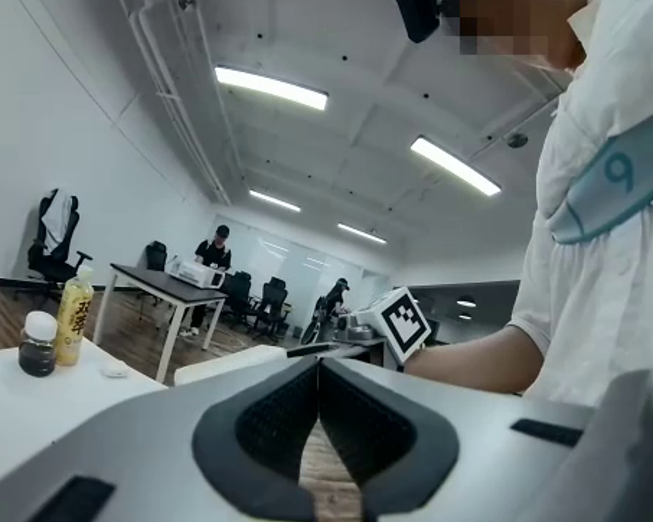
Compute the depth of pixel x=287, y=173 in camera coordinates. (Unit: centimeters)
467.4 centimeters from the camera.
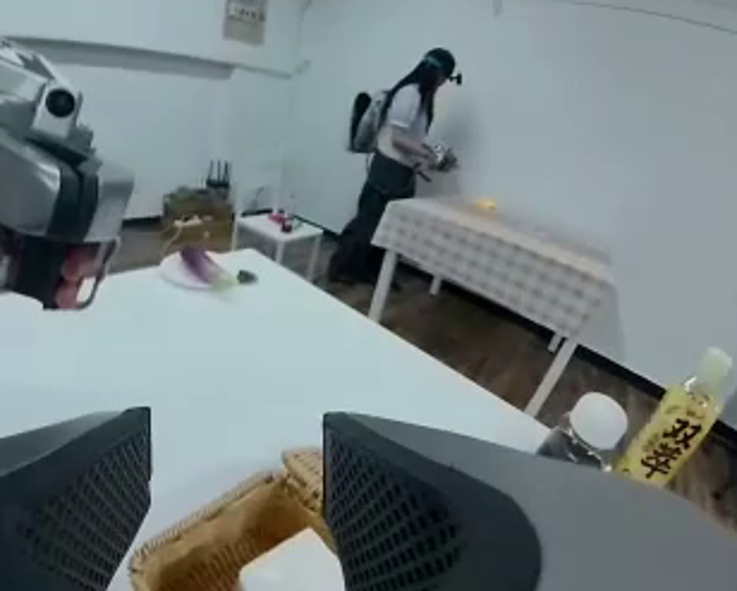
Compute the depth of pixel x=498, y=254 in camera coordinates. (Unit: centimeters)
153.1 centimeters from the camera.
